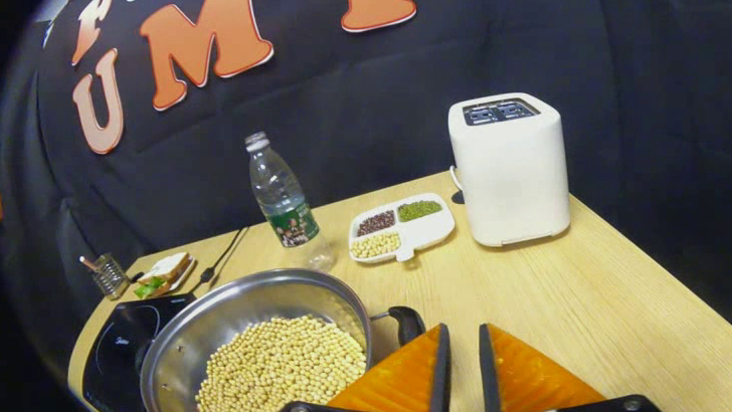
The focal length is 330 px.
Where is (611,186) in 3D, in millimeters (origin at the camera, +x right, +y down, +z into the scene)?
(602, -50, 631)

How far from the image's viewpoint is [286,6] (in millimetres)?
544

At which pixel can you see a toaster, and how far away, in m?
(510, 169), 0.282 m

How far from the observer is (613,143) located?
23.01 inches

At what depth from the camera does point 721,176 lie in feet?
1.03

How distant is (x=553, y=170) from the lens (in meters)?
0.27

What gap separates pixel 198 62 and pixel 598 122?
0.94 metres

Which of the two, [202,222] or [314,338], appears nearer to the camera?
[314,338]

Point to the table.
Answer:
[617,323]

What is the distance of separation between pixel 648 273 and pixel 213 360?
17.94 inches

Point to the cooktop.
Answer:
(116,348)

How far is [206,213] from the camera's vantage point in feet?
2.52

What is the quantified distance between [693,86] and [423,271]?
61.3cm

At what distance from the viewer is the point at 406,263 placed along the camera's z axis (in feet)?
1.26

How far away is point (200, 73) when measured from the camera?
60.4cm

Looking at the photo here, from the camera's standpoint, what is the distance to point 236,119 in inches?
26.03

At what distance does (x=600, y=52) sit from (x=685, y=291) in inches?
25.07

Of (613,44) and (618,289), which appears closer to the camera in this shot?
(618,289)

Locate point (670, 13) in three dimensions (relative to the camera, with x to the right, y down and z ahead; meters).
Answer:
(0.527, -0.418, 0.285)
